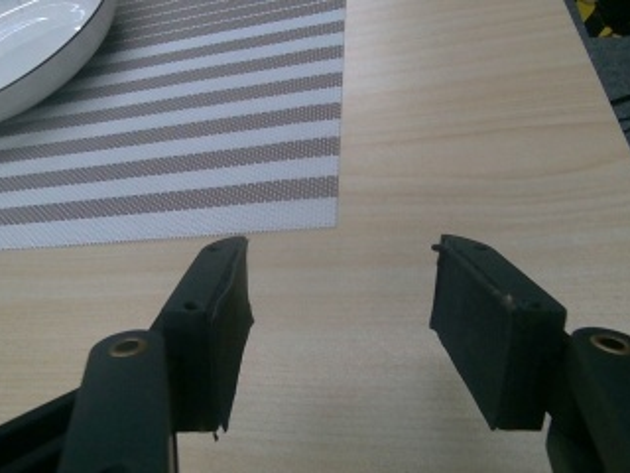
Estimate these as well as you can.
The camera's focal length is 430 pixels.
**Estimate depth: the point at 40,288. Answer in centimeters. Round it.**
~19cm

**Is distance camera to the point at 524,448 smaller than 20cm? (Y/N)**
Y

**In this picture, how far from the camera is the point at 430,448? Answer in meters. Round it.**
~0.13m

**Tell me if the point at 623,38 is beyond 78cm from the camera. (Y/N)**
Y

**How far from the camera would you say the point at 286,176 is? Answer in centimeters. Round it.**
~19cm

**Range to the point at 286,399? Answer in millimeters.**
~141mm

